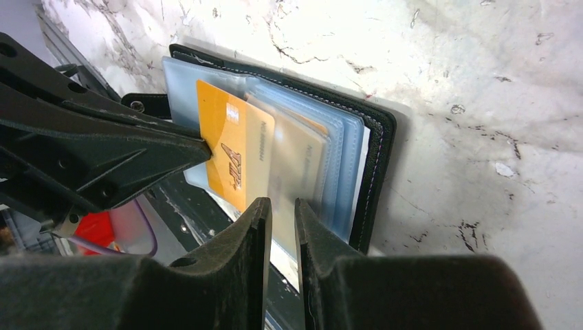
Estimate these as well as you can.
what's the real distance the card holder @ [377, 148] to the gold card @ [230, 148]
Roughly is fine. 9 cm or so.
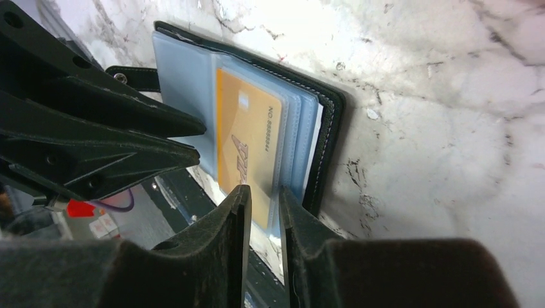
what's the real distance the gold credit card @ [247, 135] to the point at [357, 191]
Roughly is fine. 7 cm or so.
